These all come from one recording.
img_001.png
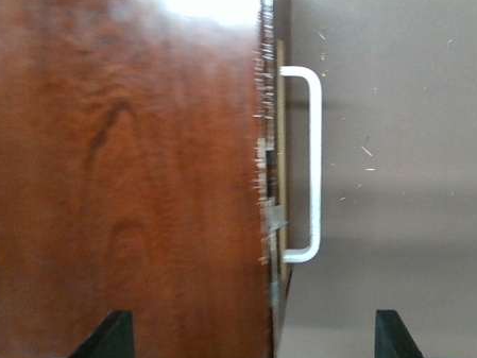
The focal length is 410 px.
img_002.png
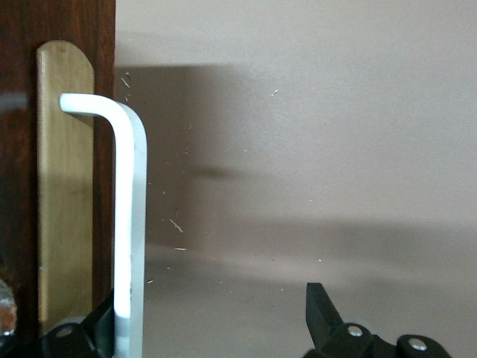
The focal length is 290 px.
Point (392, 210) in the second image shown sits 9.3 in from the camera.
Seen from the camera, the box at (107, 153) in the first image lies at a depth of 12.2 in.
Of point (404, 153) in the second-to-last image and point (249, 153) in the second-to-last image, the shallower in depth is point (249, 153) in the second-to-last image.
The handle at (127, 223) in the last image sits 4.2 in from the camera.
